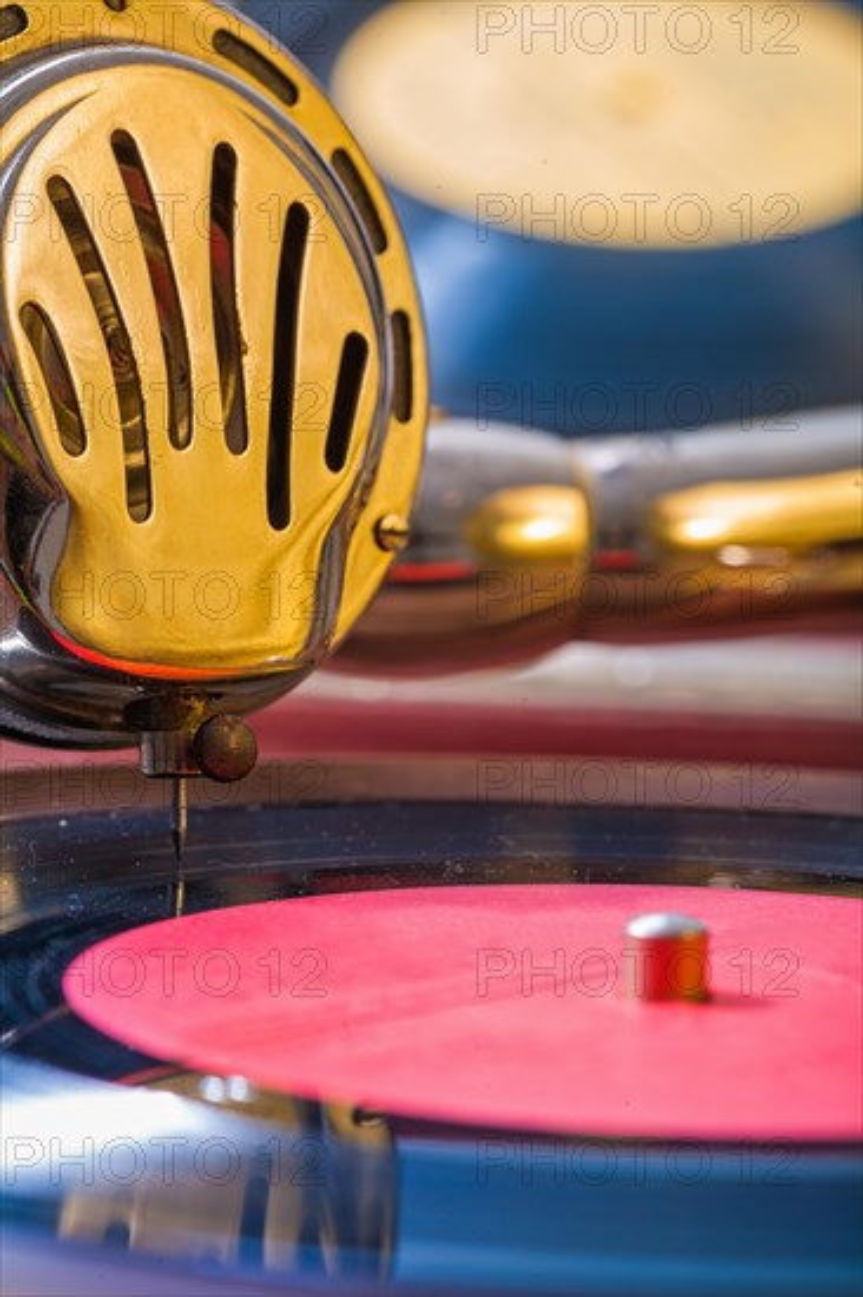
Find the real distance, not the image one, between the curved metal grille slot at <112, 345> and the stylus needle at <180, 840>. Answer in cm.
4.1 cm.
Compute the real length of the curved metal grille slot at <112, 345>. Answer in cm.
2.5 cm.
